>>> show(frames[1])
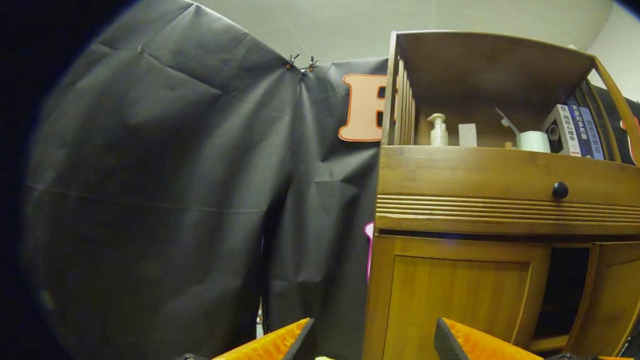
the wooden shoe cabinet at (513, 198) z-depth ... 9.7 in.
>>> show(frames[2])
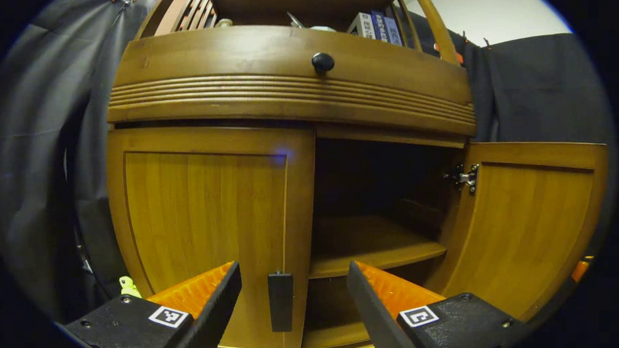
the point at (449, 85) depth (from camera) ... 10.6 in.
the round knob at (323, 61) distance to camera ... 8.2 in.
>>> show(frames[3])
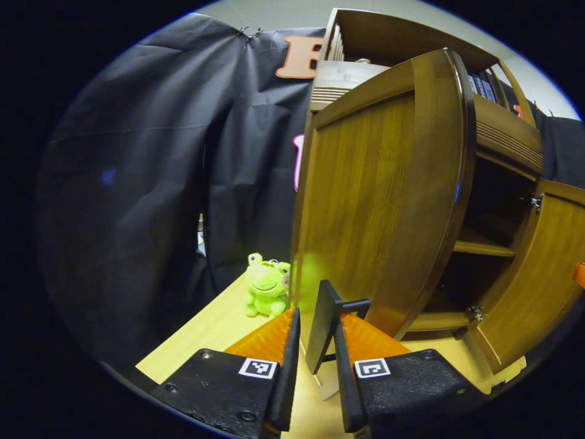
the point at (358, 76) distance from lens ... 5.9 in.
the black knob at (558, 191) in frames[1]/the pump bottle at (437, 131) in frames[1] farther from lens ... The pump bottle.
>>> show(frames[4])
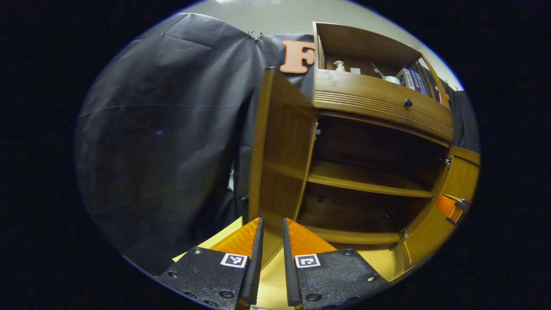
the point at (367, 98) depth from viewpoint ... 6.9 in.
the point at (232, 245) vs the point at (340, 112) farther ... The point at (340, 112).
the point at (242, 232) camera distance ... 3.7 in.
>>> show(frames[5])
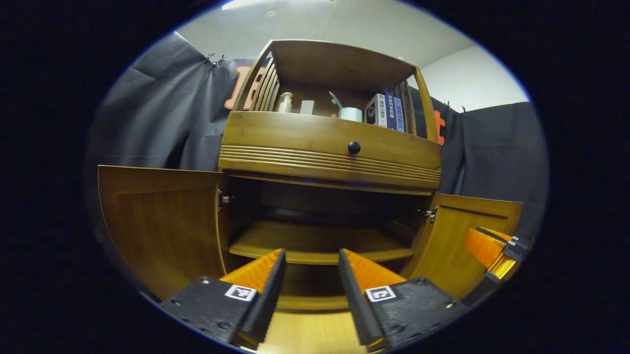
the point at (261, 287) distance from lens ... 2.5 in.
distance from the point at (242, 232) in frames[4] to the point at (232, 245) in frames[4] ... 0.9 in.
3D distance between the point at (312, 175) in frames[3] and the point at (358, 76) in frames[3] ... 5.7 in.
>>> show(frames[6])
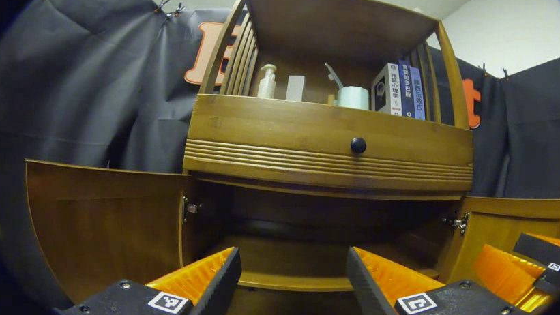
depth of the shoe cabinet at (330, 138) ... 10.2 in.
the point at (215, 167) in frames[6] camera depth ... 9.9 in.
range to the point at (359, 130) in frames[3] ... 4.8 in.
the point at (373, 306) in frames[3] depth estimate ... 4.0 in.
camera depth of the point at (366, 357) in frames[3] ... 2.4 in.
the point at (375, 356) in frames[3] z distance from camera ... 2.3 in.
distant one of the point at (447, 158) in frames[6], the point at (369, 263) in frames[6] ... The point at (447, 158) in frames[6].
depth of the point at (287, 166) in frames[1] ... 29.6 in.
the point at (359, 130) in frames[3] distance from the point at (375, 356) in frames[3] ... 6.2 in.
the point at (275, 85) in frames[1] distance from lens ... 31.4 in.
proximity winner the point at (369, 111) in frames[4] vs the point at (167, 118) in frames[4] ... The point at (369, 111) in frames[4].
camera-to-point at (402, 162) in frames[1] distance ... 13.2 in.
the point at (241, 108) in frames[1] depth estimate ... 25.6 in.
